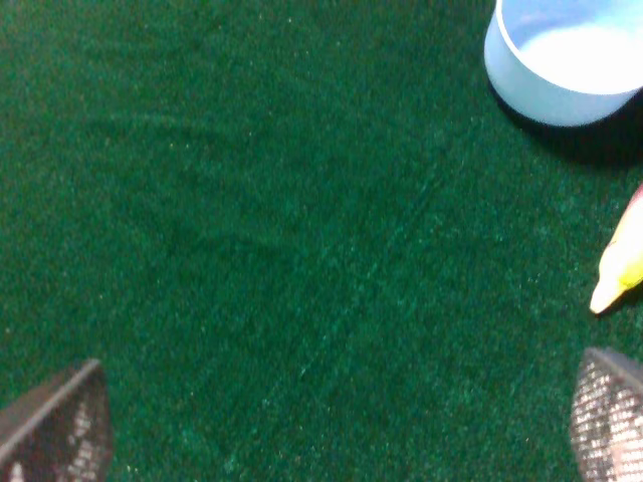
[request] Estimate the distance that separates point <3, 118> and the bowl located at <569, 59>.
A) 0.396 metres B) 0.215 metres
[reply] A) 0.396 metres
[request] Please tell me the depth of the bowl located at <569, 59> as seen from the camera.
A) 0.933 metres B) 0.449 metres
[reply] B) 0.449 metres
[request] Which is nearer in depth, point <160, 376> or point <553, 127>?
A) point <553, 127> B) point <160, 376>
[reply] B) point <160, 376>
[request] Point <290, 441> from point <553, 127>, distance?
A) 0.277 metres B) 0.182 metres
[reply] A) 0.277 metres
